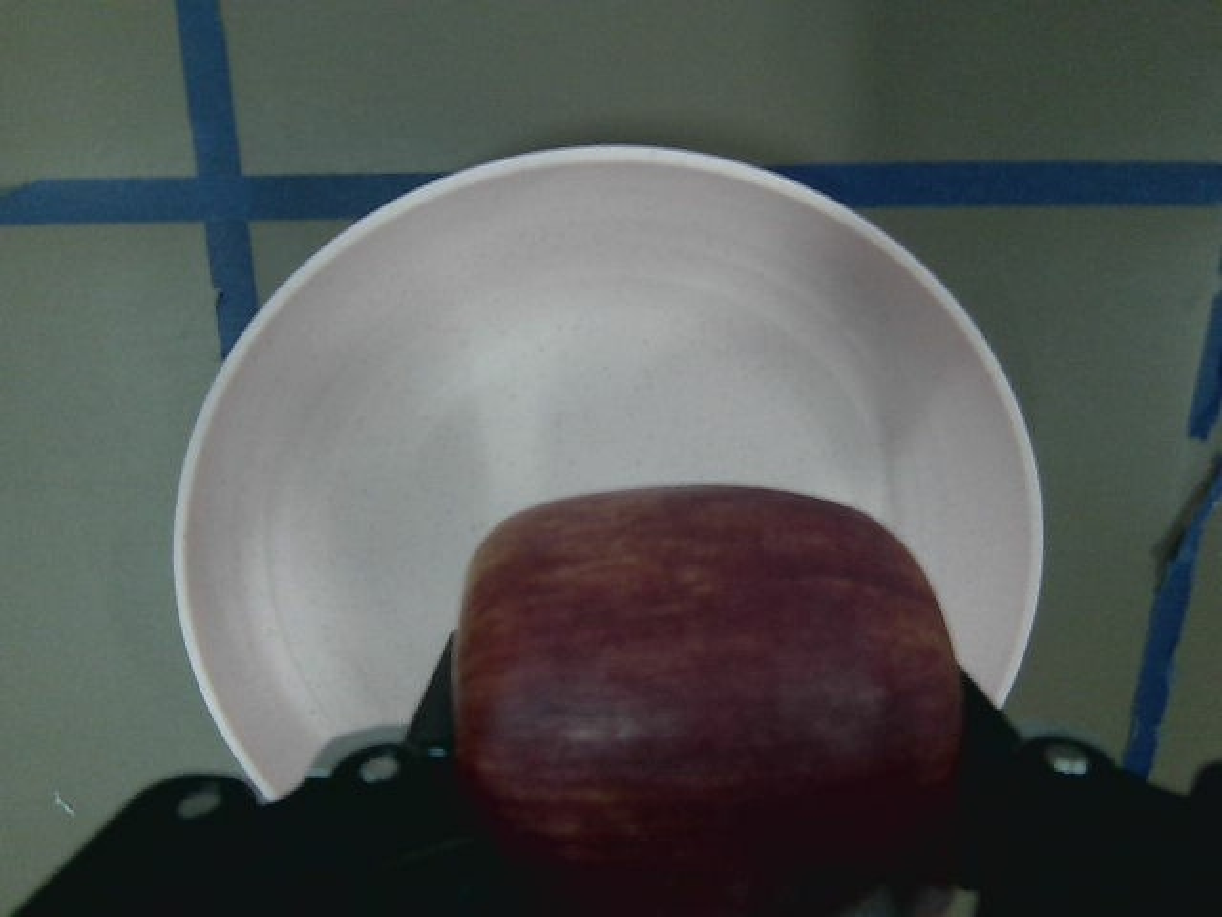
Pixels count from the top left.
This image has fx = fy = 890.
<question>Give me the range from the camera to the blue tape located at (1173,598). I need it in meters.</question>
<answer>Around 0.242 m.</answer>
